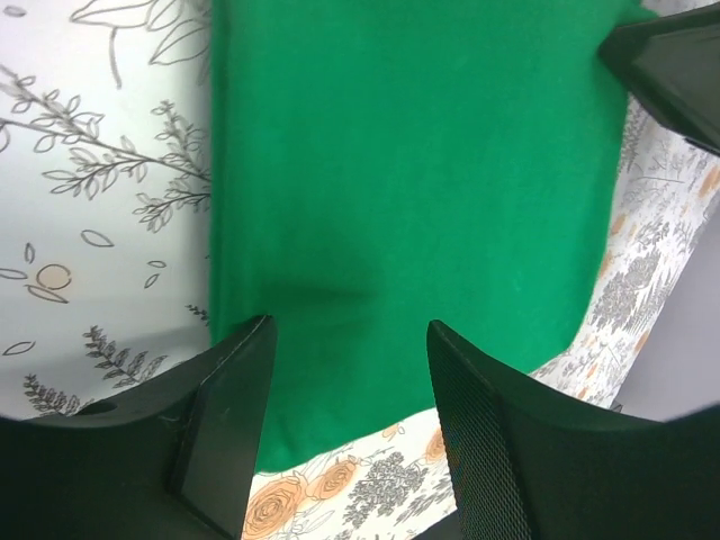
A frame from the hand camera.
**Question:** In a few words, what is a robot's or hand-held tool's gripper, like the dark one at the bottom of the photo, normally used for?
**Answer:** Grasping and holding objects

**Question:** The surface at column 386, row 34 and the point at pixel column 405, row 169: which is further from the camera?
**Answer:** the point at pixel column 405, row 169

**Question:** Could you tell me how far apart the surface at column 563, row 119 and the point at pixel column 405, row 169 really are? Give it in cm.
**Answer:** 10.7 centimeters

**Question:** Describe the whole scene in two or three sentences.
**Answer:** A plain green piece of what looks like fabric lies on a white surface printed with leafy sprigs and orange flowers. Two dark gripper fingers reach in from the bottom of the view, and another dark object pokes in at the upper right.

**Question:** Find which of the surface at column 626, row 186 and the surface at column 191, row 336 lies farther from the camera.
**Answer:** the surface at column 626, row 186

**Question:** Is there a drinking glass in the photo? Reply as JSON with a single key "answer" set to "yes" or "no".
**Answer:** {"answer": "no"}

